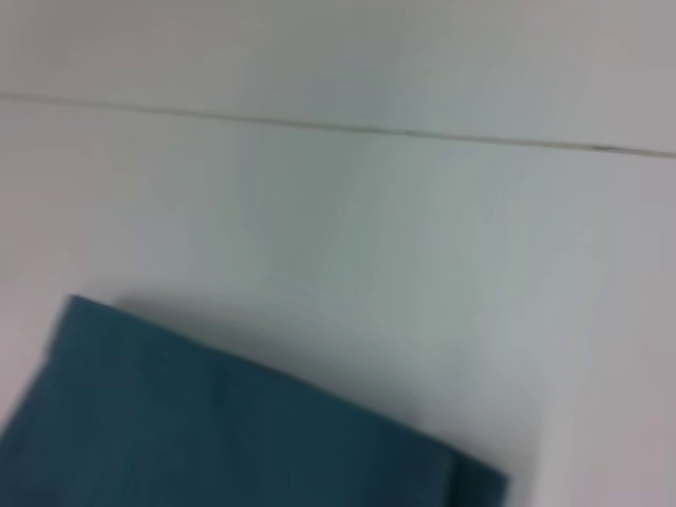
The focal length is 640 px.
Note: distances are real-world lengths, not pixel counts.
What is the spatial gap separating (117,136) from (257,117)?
10.9 cm

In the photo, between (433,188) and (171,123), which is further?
(171,123)

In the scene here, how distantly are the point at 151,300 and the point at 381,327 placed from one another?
14.4cm

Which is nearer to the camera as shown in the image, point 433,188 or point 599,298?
point 599,298

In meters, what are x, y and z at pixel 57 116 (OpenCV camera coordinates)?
(-0.221, -0.107, 0.498)

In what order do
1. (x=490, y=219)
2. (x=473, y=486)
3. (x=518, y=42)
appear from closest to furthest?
1. (x=473, y=486)
2. (x=490, y=219)
3. (x=518, y=42)

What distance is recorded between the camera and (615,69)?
1.224ft

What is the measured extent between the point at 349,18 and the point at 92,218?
8.88 inches

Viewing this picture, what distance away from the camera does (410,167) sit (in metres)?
0.379

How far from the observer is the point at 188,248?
0.396 m

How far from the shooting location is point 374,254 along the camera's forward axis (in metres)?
0.357

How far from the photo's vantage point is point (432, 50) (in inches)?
16.54

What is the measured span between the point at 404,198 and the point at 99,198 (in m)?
0.213

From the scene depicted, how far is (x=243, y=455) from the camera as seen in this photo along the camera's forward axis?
0.315m

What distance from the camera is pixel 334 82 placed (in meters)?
0.431

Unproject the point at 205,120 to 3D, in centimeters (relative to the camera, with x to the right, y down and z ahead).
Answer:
(-9.7, -9.4, 44.8)

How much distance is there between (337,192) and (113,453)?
19.0cm

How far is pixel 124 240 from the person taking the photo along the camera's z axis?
41.3cm

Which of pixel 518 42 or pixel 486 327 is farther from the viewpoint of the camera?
pixel 518 42

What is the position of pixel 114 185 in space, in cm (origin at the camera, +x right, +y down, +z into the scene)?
(-15.8, -4.8, 44.2)

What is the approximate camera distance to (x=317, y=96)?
16.90 inches

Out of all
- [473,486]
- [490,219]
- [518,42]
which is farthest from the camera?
[518,42]

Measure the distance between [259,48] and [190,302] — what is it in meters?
0.204
